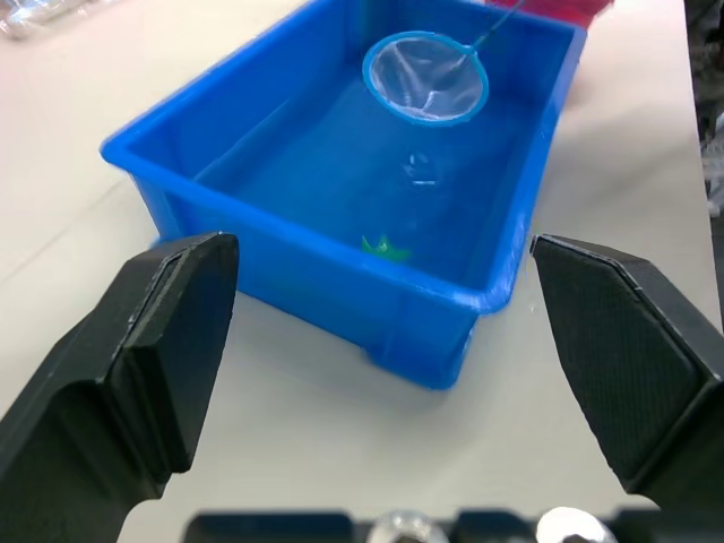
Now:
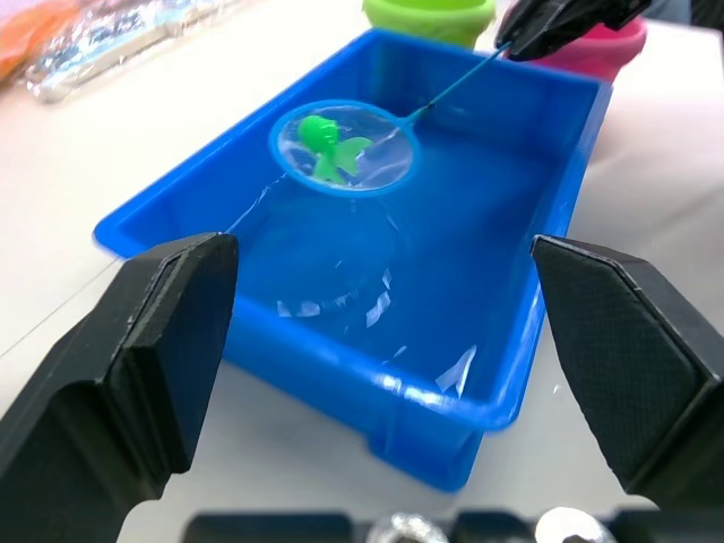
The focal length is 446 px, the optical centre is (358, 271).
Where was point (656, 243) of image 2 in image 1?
[623, 188]
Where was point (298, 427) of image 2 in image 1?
[300, 339]
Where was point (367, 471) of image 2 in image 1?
[366, 376]
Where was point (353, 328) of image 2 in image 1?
hidden
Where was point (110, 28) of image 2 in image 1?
out of view
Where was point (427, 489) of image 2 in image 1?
[421, 390]
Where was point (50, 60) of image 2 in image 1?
out of view
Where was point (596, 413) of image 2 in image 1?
on the gripper
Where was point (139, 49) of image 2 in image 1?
out of view
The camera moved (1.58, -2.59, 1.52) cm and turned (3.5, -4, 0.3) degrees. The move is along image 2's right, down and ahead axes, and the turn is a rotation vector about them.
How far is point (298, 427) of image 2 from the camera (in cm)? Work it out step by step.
In image 1: (300, 339)
Lens distortion: small
With the camera's turn undone = (300, 339) rotated by (-3.5, 4, -0.3) degrees = (331, 367)
Shift in y = 367 - 427 = -60 px
Pixels from centre = 367 - 271 = 96 px
Depth = (focal length · move down - pixels from centre · move ahead) / shift = (446 · (-2.59) - 96 · 1.52) / (-60) = (-1155.14 - 145.92) / (-60) = -1301.06 / (-60) = 21.7 cm
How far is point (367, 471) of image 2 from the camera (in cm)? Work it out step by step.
In image 1: (366, 376)
Lens distortion: small
With the camera's turn undone = (366, 376) rotated by (-3.5, 4, -0.3) degrees = (398, 406)
Shift in y = 406 - 471 = -65 px
Pixels from centre = 406 - 271 = 135 px
Depth = (focal length · move down - pixels from centre · move ahead) / shift = (446 · (-2.59) - 135 · 1.52) / (-65) = (-1155.14 - 205.2) / (-65) = -1360.34 / (-65) = 20.9 cm
